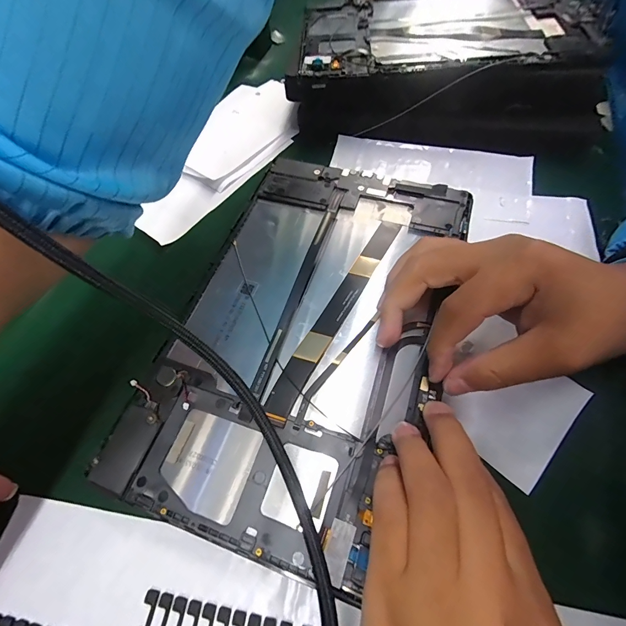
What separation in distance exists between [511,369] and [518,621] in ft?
0.282

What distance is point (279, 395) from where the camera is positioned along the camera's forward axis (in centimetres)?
17.6

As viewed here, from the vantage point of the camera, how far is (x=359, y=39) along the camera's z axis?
295 millimetres

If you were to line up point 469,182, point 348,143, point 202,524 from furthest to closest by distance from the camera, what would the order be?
point 348,143 > point 469,182 > point 202,524

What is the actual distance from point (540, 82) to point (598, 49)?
0.152 feet

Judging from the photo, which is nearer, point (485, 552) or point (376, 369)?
point (485, 552)

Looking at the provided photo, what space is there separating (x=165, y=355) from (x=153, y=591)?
0.363 feet

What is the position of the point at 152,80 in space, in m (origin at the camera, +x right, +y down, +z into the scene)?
(-0.049, -0.071, 0.105)

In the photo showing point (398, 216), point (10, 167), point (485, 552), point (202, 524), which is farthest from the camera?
point (398, 216)

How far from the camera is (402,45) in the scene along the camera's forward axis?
0.291m

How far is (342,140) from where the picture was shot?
1.001 ft

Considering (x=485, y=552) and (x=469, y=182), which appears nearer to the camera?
(x=485, y=552)

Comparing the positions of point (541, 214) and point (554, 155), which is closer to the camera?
point (541, 214)

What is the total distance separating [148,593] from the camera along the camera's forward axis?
15.9 cm

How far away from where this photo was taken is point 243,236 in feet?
0.766

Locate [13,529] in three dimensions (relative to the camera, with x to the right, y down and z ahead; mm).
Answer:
(-153, 110, 176)

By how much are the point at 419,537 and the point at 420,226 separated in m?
0.175

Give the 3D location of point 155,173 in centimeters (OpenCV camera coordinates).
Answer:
(-5.7, -5.1, 12.4)

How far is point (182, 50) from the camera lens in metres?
0.107

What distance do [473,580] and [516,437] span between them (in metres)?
0.100

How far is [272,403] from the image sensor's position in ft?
0.573

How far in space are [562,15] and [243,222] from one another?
32.5cm

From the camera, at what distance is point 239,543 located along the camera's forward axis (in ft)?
0.482
